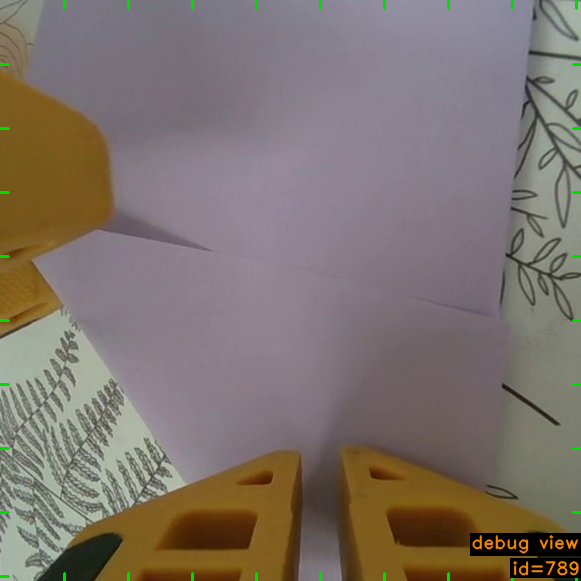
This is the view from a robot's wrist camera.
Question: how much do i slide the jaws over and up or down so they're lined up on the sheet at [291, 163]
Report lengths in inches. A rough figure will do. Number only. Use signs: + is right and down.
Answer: 0, -2

